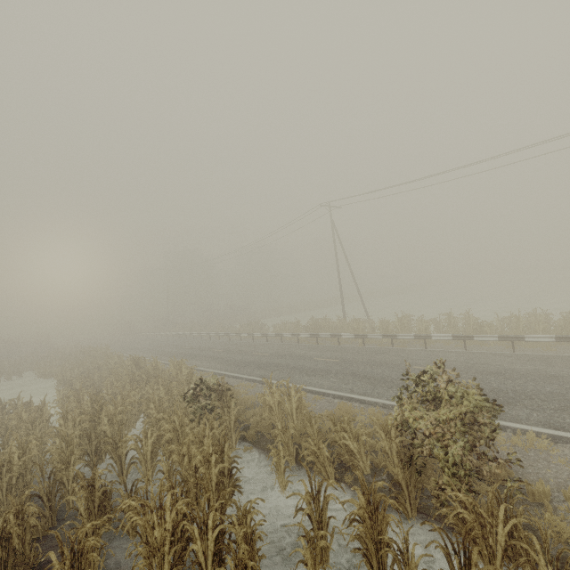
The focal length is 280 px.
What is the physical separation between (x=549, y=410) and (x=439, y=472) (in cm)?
430

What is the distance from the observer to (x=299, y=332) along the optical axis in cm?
2534

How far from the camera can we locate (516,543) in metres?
4.04

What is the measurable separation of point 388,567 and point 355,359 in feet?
36.0

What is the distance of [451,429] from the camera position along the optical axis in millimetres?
5609

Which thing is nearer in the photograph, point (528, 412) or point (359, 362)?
point (528, 412)

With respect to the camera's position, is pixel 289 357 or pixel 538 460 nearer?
pixel 538 460

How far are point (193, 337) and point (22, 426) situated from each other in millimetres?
24981

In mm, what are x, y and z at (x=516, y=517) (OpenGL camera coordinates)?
(3656, -3684, -4508)

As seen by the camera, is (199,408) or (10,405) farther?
(10,405)

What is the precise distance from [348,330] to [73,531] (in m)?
18.0

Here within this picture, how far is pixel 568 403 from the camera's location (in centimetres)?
823

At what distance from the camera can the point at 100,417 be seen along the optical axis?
10211 millimetres

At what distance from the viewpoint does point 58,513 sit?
24.6ft

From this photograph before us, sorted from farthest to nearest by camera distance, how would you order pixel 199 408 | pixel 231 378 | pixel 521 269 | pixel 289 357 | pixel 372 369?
1. pixel 521 269
2. pixel 289 357
3. pixel 231 378
4. pixel 372 369
5. pixel 199 408

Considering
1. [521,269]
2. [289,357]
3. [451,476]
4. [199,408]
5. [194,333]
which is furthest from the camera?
[521,269]

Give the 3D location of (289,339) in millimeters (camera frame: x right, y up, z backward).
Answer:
(440, -4922, -25609)

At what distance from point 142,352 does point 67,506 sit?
24773 millimetres

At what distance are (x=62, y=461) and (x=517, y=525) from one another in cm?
1004

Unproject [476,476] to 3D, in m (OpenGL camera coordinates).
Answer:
(4.04, -4.02, -6.00)

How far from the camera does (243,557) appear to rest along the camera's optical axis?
4.61 meters

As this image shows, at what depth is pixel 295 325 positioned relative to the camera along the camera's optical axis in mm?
25312
